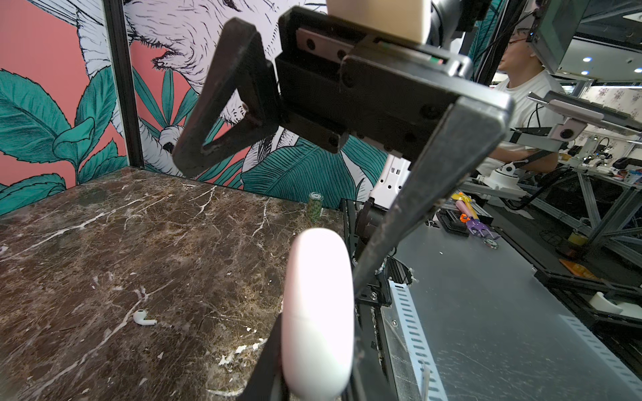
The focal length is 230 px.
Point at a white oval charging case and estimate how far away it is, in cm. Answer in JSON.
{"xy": [318, 312], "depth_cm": 5.8}
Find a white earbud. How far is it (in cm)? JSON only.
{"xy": [143, 317], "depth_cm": 32.4}
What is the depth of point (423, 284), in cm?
49.3
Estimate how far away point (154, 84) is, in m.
0.70
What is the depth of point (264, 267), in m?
0.46
